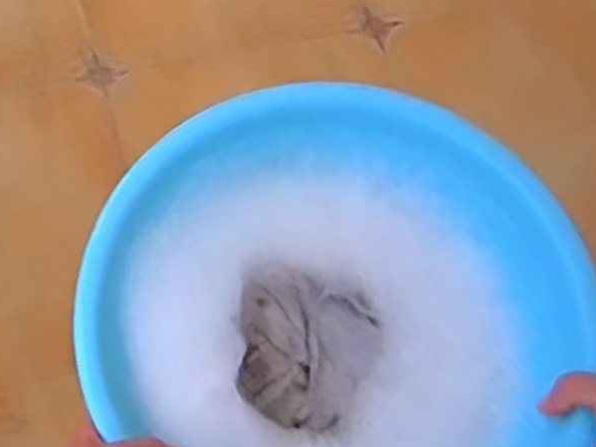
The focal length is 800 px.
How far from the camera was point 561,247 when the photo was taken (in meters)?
0.616

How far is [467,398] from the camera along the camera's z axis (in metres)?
0.631

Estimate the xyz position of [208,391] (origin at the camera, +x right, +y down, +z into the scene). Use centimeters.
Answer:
(-6.6, 12.0, 57.0)

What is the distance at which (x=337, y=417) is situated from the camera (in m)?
0.621

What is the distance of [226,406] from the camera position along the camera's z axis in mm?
573

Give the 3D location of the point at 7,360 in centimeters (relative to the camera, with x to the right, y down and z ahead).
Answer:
(-49.2, 23.3, 128.5)

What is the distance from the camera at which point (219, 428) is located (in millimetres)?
566

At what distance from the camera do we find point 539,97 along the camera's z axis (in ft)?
5.776

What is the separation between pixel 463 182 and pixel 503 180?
32 millimetres

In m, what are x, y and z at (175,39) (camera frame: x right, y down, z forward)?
(-0.254, -0.371, 1.611)

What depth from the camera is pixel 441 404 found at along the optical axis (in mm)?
625

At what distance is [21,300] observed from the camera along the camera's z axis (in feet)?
4.312

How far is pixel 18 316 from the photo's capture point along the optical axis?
4.288 feet

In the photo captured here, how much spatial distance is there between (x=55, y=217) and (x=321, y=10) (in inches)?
27.06
